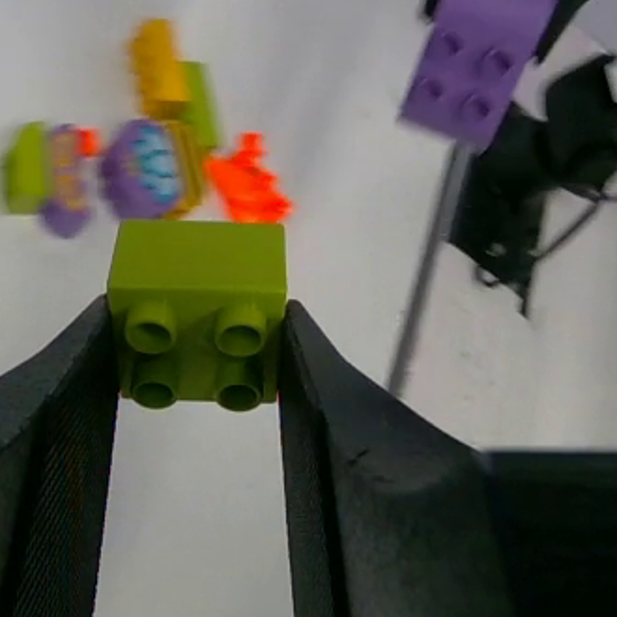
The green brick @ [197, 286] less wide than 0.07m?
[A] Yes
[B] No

[A] Yes

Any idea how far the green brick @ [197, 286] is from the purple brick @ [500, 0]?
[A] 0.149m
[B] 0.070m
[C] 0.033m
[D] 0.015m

[A] 0.149m

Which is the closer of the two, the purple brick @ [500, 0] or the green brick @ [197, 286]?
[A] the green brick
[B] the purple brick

[A] the green brick

